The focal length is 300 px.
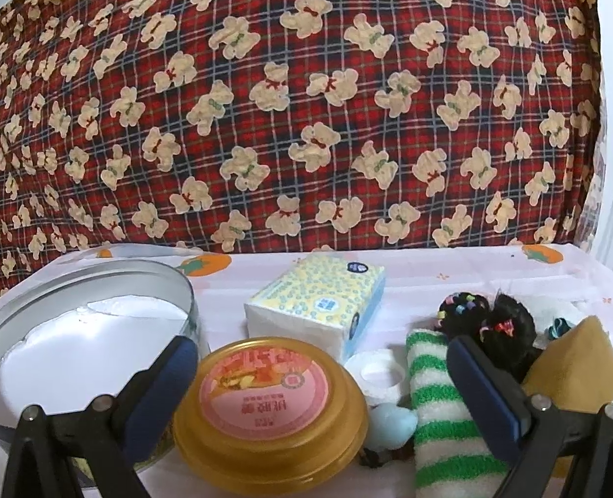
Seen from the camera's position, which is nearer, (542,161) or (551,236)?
(542,161)

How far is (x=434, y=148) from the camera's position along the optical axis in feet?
1.38

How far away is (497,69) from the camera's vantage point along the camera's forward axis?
0.35m

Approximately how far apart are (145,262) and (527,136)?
2.072 ft

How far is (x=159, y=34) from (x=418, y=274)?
0.55m

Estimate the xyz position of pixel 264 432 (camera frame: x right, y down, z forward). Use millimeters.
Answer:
(-22, 91, 129)

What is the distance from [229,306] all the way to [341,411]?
23.9 centimetres

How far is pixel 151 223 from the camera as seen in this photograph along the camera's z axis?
0.49m

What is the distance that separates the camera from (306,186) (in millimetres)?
451

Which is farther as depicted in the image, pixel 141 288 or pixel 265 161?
pixel 265 161

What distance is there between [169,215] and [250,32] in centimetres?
32.6

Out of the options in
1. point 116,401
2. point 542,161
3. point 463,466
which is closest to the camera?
point 116,401

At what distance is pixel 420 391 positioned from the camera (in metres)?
0.17

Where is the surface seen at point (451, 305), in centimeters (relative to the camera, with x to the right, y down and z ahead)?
(12.6, 4.9, 23.7)

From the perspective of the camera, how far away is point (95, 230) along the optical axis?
514 mm

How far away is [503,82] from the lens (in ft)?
1.19

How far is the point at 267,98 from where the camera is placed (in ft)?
1.30

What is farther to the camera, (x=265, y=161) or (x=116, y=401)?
(x=265, y=161)

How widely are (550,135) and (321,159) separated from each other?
441 millimetres

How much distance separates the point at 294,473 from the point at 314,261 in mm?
229

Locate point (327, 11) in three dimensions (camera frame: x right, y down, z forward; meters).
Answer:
(0.026, -0.350, 0.339)

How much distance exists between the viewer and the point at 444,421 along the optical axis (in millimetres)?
144

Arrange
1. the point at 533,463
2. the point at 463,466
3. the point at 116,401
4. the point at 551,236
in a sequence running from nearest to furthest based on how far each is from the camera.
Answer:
the point at 533,463 < the point at 116,401 < the point at 463,466 < the point at 551,236
